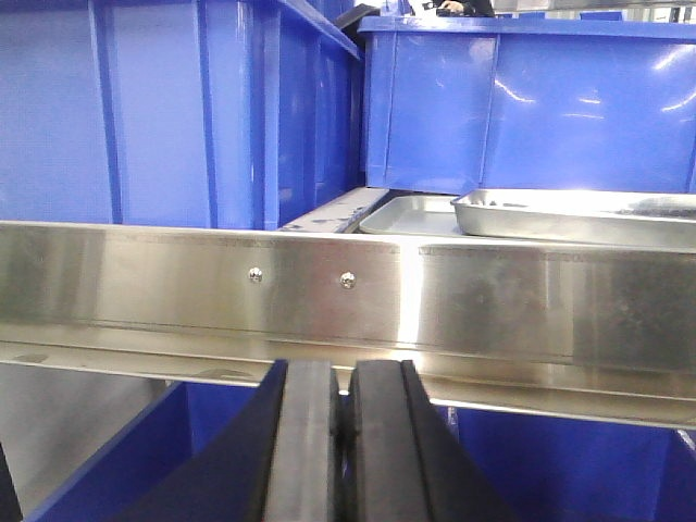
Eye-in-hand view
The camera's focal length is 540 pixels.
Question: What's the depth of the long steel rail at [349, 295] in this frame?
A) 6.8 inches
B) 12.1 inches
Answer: B) 12.1 inches

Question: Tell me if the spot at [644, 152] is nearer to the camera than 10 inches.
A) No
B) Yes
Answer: A) No

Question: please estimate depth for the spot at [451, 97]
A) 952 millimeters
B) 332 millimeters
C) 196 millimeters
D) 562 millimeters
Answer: D) 562 millimeters

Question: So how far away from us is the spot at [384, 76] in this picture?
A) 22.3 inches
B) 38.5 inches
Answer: A) 22.3 inches

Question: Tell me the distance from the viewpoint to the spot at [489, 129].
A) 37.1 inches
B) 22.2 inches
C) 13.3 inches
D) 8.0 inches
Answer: B) 22.2 inches

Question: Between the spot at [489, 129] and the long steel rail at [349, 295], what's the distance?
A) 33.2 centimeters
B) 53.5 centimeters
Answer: A) 33.2 centimeters

